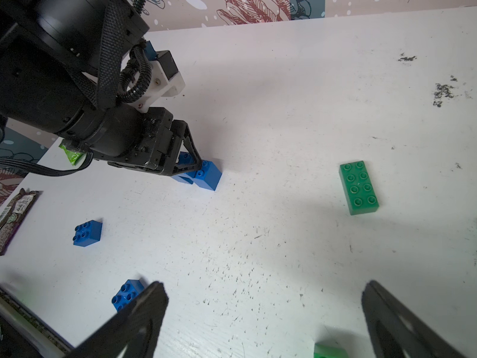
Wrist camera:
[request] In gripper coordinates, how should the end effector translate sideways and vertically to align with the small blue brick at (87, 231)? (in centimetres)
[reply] The sideways and vertical offset from the gripper's axis to the small blue brick at (87, 231) is 30 centimetres to the left and 14 centimetres down.
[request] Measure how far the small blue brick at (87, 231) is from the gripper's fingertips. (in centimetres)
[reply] 38 centimetres away.
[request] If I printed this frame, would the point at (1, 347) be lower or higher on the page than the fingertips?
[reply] The point at (1, 347) is lower in the frame.
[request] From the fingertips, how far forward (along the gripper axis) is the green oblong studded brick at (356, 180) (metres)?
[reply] Still 0.17 metres.
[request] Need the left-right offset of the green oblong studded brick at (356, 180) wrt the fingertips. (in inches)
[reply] Roughly 5 inches to the right for the green oblong studded brick at (356, 180).
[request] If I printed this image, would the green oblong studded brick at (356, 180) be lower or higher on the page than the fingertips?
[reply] In the image, the green oblong studded brick at (356, 180) appears higher than the fingertips.
